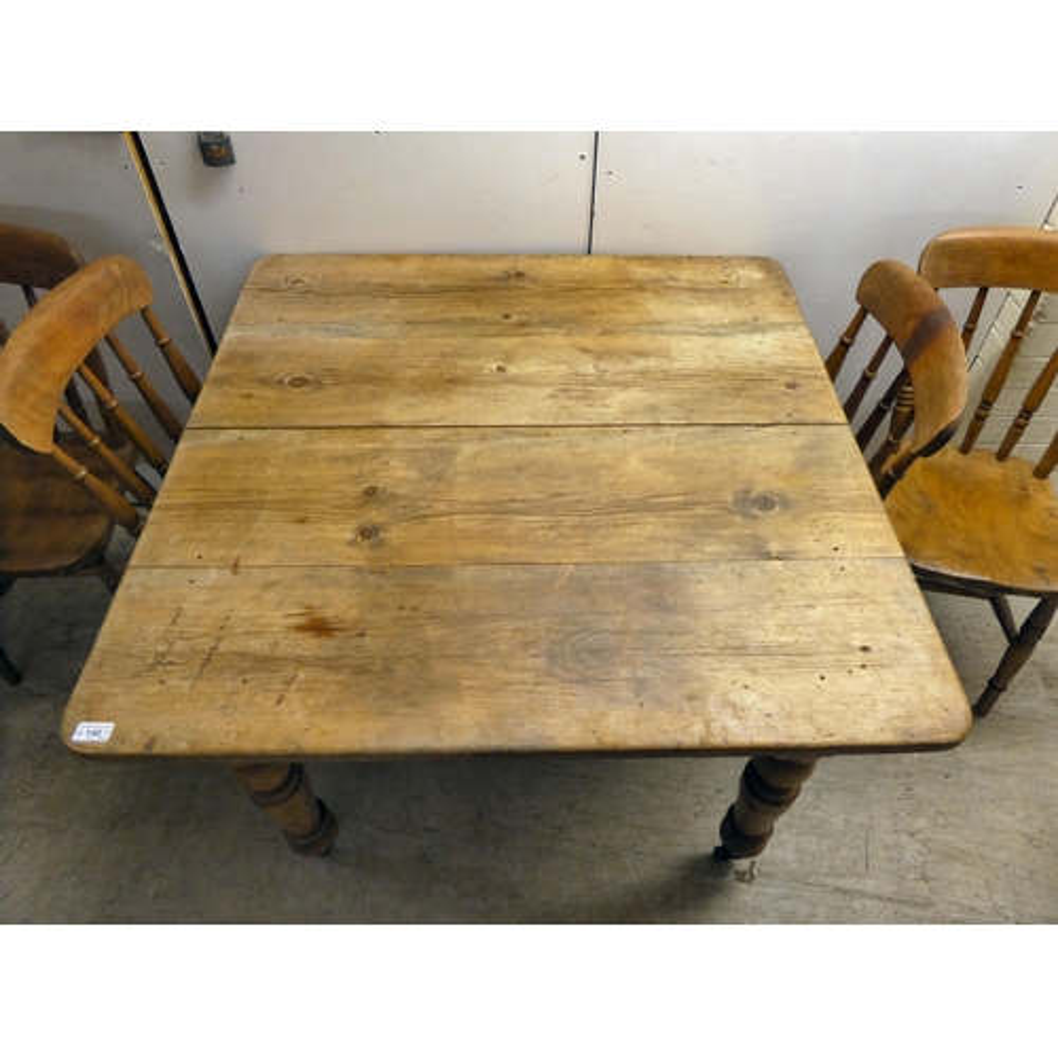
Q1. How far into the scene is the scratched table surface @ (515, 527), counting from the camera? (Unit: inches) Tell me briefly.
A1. In camera coordinates, the scratched table surface @ (515, 527) has a depth of 58.8 in.

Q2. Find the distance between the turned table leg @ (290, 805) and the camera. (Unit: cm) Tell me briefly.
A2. Seen from the camera, the turned table leg @ (290, 805) lies at a depth of 164.8 cm.

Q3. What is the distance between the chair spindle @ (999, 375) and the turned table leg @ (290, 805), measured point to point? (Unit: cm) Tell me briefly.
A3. The 3D distance between the chair spindle @ (999, 375) and the turned table leg @ (290, 805) comes to 148.0 cm.

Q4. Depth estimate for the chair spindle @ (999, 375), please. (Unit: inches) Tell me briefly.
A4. The chair spindle @ (999, 375) sits 76.6 in from the camera.

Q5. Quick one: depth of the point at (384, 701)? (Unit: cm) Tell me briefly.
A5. The range from the camera to the point at (384, 701) is 132.6 cm.

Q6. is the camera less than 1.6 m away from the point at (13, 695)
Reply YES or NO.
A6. NO

